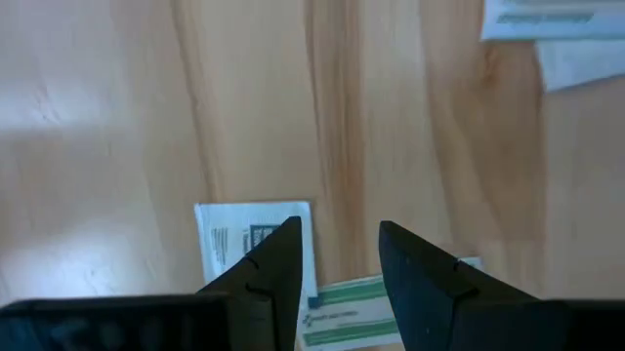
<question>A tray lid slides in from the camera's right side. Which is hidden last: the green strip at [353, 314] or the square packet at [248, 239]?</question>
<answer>The square packet</answer>
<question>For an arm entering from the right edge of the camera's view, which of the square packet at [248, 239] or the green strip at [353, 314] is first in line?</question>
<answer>The green strip</answer>
